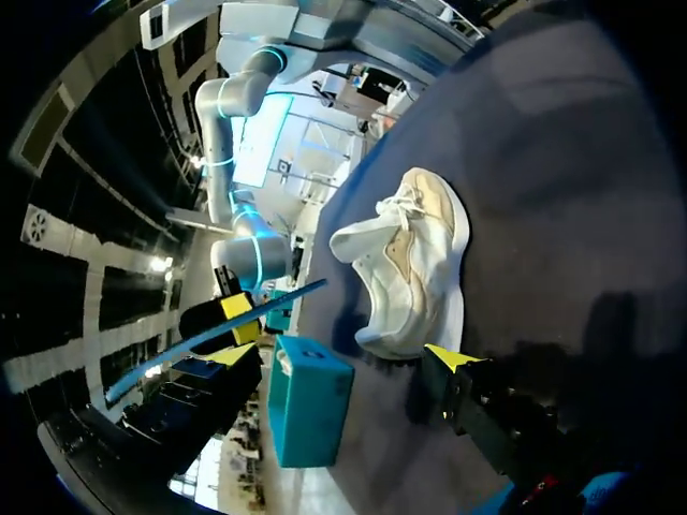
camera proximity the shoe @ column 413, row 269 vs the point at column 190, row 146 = shoe @ column 413, row 269
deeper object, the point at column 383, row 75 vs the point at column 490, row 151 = point at column 383, row 75
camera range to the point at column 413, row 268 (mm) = 233
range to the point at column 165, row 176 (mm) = 4534
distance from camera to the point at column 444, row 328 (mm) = 234
